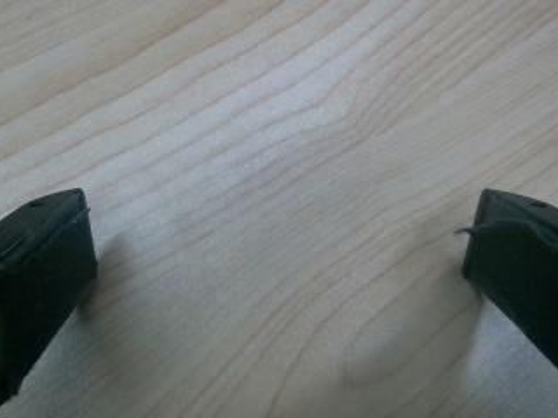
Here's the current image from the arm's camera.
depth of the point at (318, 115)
~11.6 centimetres
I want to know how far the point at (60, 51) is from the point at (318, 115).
~8.7 centimetres
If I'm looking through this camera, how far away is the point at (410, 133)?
~11.7 centimetres
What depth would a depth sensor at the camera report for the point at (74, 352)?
~8.4 centimetres
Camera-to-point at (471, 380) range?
~9.1 centimetres
